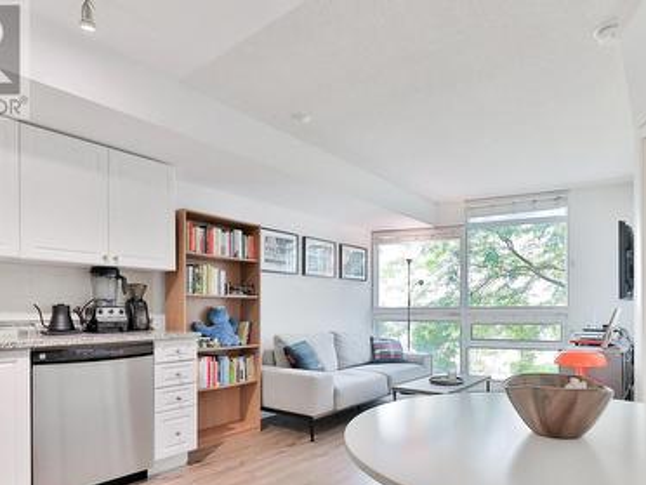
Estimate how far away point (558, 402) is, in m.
1.004
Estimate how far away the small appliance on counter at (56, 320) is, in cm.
278.1
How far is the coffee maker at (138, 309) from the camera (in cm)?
321.7
